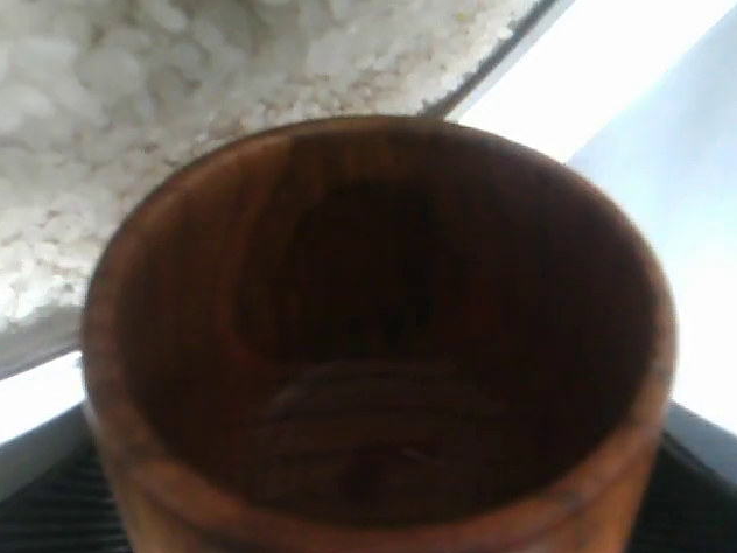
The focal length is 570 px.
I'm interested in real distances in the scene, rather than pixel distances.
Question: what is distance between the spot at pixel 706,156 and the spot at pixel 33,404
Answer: 17.6 in or so.

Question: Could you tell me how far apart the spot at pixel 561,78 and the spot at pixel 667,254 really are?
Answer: I'd say 10.4 in.

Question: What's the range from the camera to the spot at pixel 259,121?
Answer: Around 5.6 in.

